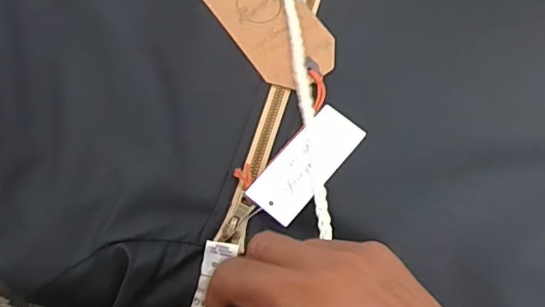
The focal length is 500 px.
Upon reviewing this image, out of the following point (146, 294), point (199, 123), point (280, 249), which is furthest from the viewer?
point (199, 123)

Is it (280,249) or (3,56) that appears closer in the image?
(280,249)

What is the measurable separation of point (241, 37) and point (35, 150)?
0.16 metres

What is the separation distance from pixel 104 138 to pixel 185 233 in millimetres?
78

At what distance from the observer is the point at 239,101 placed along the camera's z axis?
0.33m

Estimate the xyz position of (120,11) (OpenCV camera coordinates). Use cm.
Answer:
(-10.4, -9.7, 33.3)

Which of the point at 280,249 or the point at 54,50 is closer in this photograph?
the point at 280,249

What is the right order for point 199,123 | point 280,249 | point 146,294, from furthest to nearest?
1. point 199,123
2. point 146,294
3. point 280,249

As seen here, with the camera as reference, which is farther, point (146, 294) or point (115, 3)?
point (115, 3)

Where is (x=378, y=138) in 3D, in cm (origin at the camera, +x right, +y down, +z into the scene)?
(6.8, -1.0, 32.8)

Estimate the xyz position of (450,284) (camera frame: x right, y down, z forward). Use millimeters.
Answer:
(102, 75, 300)

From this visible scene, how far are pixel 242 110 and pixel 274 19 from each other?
7.3 centimetres

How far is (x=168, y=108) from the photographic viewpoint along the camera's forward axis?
31.5 centimetres

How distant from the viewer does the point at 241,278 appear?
22.1 centimetres

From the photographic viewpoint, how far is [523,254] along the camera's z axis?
307 millimetres

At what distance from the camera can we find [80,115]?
1.009 ft

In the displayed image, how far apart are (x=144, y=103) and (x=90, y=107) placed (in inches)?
1.34

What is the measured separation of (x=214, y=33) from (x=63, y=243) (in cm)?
17.0

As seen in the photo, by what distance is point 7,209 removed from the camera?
0.29 metres

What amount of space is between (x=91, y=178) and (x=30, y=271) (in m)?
0.06

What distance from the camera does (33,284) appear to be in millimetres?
287

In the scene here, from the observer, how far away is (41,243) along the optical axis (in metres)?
0.29

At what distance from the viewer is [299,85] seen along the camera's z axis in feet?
1.07
